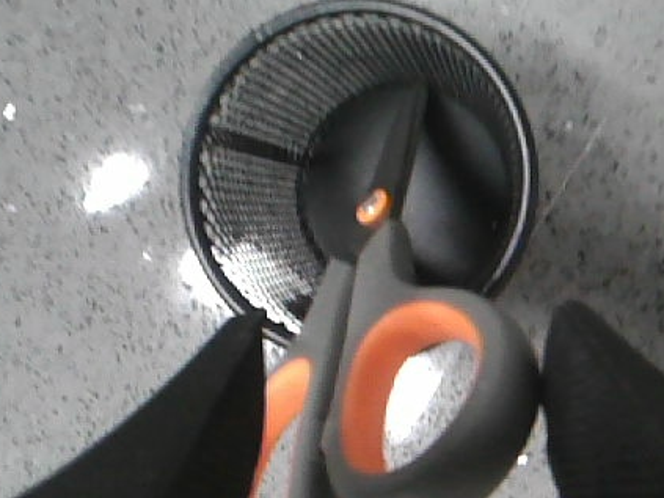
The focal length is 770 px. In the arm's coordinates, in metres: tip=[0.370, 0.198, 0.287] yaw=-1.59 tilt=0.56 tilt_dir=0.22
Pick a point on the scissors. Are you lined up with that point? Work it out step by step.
Scissors: at (369, 318)
Going straight down, the gripper lands at: (426, 357)
Offset right in the picture ≈ -0.011 m
Offset up in the picture ≈ 0.007 m
Picture right, in the arm's axes = (cos(yaw), sin(yaw)) = (cos(-1.59), sin(-1.59)) = (-0.019, -1.000)
Picture up, in the arm's axes = (-sin(yaw), cos(yaw)) = (1.000, -0.019)
Move = offset right × picture right + offset up × picture up = -0.011 × (-0.019, -1.000) + 0.007 × (1.000, -0.019) = (0.007, 0.011) m
Target = tip + move = (0.370, 0.198) + (0.007, 0.011) = (0.377, 0.209) m
Length of the move = √(0.007² + 0.011²) = 0.013 m
Lined up (within 0.02 m)? 0.013 < 0.02, so yes
